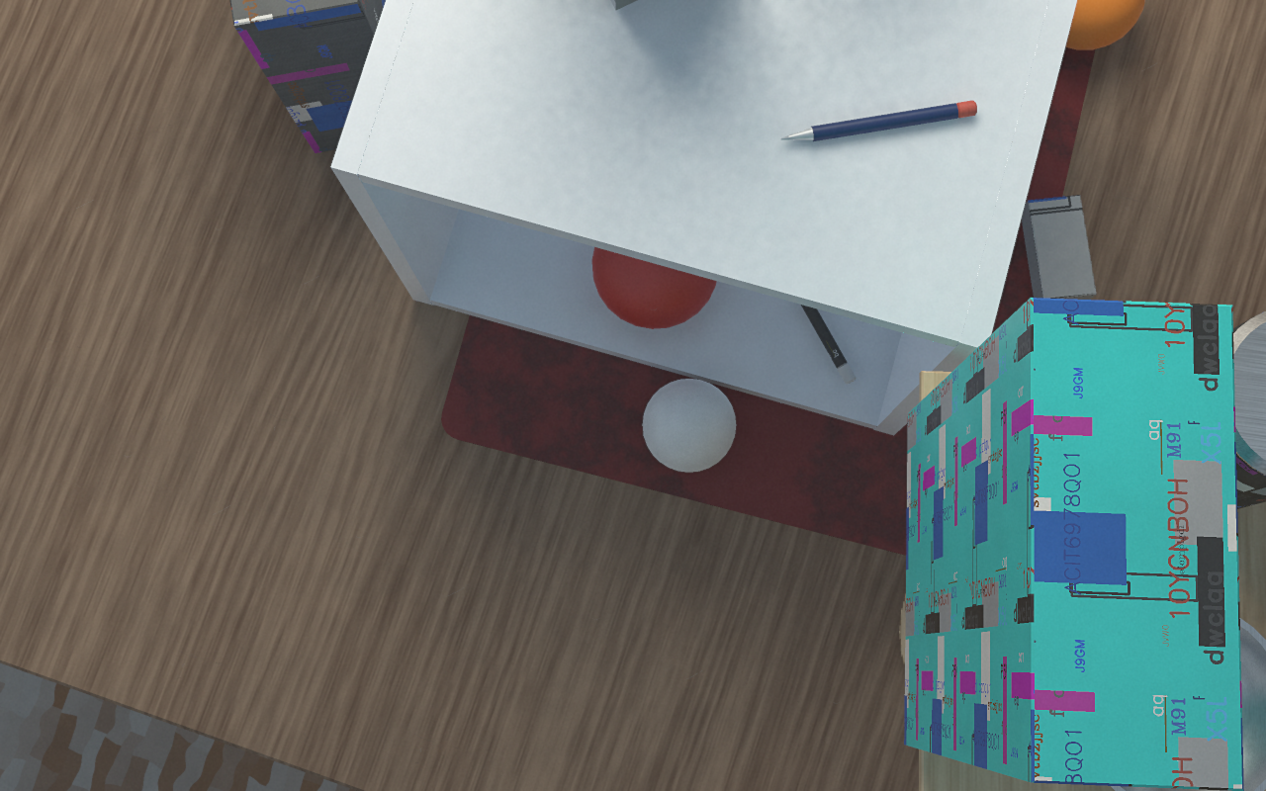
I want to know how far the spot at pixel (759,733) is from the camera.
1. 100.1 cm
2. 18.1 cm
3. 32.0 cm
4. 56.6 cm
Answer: 1.
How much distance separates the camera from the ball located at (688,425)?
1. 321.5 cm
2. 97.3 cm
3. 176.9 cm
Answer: 2.
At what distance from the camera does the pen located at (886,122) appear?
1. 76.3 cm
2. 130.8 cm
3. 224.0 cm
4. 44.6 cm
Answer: 1.
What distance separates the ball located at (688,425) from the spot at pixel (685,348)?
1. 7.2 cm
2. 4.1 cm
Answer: 1.
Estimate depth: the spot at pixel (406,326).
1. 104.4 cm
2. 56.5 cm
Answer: 1.
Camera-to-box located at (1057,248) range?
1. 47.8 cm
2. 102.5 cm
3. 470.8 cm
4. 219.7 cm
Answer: 2.
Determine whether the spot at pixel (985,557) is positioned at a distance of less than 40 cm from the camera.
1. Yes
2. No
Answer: 2.
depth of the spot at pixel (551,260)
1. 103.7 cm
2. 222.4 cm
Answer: 1.
